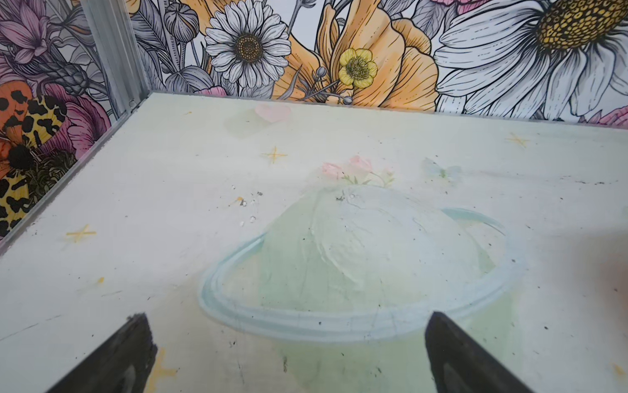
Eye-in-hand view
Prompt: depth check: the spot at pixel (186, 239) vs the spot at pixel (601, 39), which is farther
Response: the spot at pixel (601, 39)

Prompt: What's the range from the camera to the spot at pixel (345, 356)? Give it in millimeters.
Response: around 192 mm

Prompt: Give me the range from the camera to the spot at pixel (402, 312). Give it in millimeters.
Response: around 216 mm

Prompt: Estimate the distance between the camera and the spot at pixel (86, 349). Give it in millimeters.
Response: around 177 mm

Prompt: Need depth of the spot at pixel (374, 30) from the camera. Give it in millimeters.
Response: around 384 mm

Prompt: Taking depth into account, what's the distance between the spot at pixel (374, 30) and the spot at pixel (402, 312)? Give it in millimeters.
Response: around 341 mm

